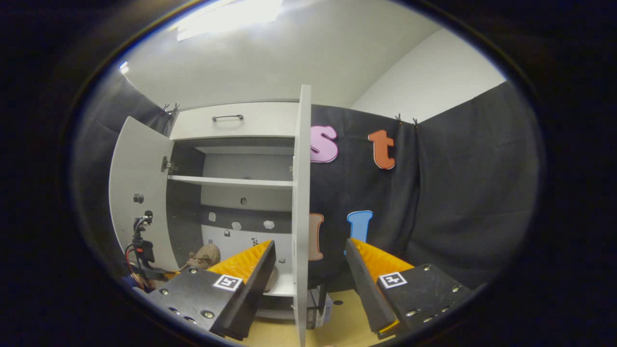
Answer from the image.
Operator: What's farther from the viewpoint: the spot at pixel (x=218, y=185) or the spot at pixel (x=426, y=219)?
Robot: the spot at pixel (x=426, y=219)
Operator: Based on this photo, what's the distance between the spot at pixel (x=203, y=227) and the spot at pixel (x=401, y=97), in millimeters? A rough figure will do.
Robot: about 2030 millimetres
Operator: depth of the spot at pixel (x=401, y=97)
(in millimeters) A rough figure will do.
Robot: about 1203 millimetres
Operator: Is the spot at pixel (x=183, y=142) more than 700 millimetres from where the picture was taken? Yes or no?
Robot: no
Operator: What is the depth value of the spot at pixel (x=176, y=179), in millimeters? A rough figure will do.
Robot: about 404 millimetres
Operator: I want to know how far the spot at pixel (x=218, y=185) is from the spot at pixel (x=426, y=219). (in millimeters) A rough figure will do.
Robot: about 1067 millimetres
